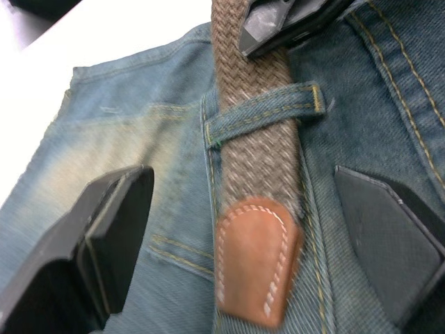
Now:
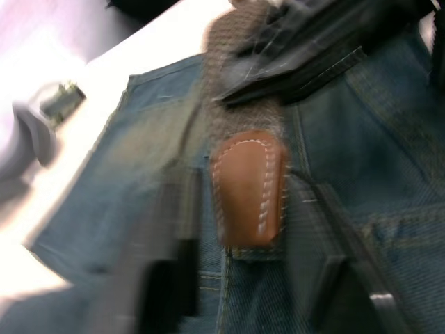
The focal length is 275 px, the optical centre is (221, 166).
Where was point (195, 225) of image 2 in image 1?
on the gripper
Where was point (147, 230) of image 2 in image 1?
on the gripper
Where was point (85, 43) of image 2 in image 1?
out of view
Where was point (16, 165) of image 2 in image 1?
out of view
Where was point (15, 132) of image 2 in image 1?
out of view
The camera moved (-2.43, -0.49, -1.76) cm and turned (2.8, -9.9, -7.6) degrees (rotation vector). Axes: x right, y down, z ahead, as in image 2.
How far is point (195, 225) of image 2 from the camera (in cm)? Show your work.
Same point in image 1: it moves with the camera, so can't triangulate
Depth by eye ≈ 6.5 cm
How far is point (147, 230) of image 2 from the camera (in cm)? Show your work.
Same point in image 1: it moves with the camera, so can't triangulate
Depth by eye ≈ 6.3 cm
